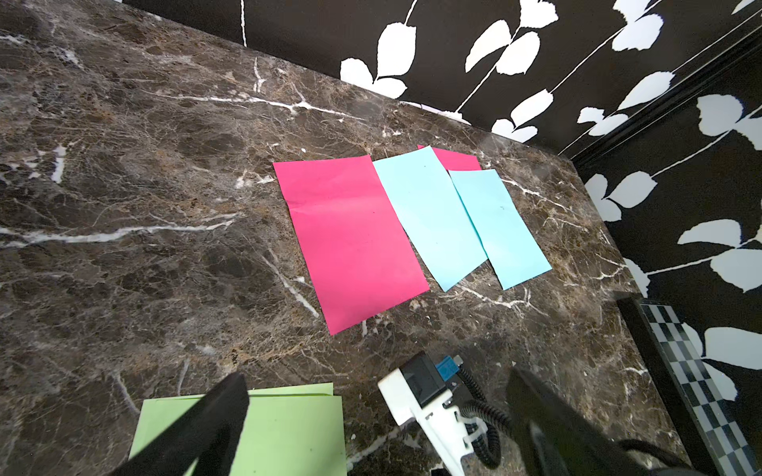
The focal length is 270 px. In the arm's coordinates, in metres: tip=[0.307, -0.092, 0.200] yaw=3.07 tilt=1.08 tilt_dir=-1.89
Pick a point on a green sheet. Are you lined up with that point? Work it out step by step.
Green sheet: pixel (292, 435)
Spot straight below the gripper: (288, 399)
Offset right in the picture: about 0.007 m
Offset up in the picture: about -0.025 m
Picture right, in the arm's axes = (cos(yaw), sin(yaw)) = (cos(3.07), sin(3.07)) = (-0.997, 0.072)
Picture up, in the arm's axes = (-sin(yaw), cos(yaw)) = (-0.072, -0.997)
Move = offset right * picture right + offset up * picture up = 0.007 * (-0.997, 0.072) + (-0.025) * (-0.072, -0.997) = (-0.005, 0.025) m
New position = tip + move = (0.307, -0.092) + (-0.005, 0.025) = (0.302, -0.067) m
Distance to move = sqrt((-0.005)^2 + 0.025^2) = 0.025 m
Lined up (within 0.02 m)? 0.025 >= 0.02, so no
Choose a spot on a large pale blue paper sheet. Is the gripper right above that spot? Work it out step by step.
Large pale blue paper sheet: pixel (416, 182)
Spot straight below the gripper: (288, 399)
Offset right in the picture: about 0.158 m
Offset up in the picture: about 0.288 m
Picture right, in the arm's axes = (cos(yaw), sin(yaw)) = (cos(3.07), sin(3.07)) = (-0.997, 0.072)
Picture up, in the arm's axes = (-sin(yaw), cos(yaw)) = (-0.072, -0.997)
Move = offset right * picture right + offset up * picture up = 0.158 * (-0.997, 0.072) + 0.288 * (-0.072, -0.997) = (-0.178, -0.276) m
New position = tip + move = (0.307, -0.092) + (-0.178, -0.276) = (0.129, -0.368) m
Distance to move = sqrt((-0.178)^2 + (-0.276)^2) = 0.328 m
Lined up (within 0.02 m)? 0.328 >= 0.02, so no
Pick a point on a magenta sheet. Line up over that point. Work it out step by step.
Magenta sheet: pixel (366, 275)
Spot straight below the gripper: (288, 399)
Offset right in the picture: about 0.072 m
Offset up in the picture: about 0.122 m
Picture right, in the arm's axes = (cos(yaw), sin(yaw)) = (cos(3.07), sin(3.07)) = (-0.997, 0.072)
Picture up, in the arm's axes = (-sin(yaw), cos(yaw)) = (-0.072, -0.997)
Move = offset right * picture right + offset up * picture up = 0.072 * (-0.997, 0.072) + 0.122 * (-0.072, -0.997) = (-0.081, -0.116) m
New position = tip + move = (0.307, -0.092) + (-0.081, -0.116) = (0.226, -0.208) m
Distance to move = sqrt((-0.081)^2 + (-0.116)^2) = 0.141 m
Lined up to begin with (within 0.02 m)? 0.141 >= 0.02, so no
